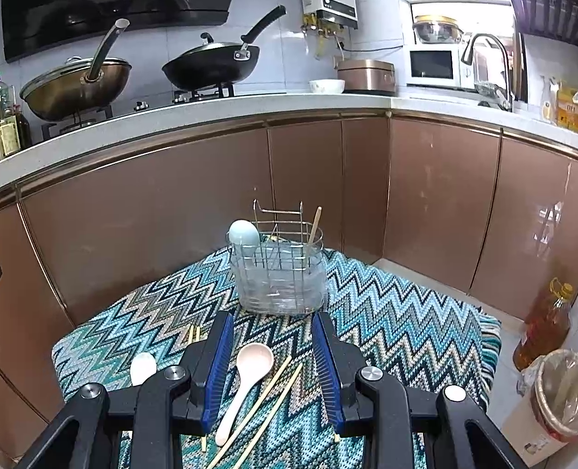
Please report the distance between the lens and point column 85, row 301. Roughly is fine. That's 46cm.
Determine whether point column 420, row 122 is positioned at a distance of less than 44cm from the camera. No
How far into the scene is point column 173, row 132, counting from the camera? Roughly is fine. It's about 50cm away.
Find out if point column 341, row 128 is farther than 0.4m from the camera Yes
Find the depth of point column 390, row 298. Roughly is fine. Somewhere near 47cm.
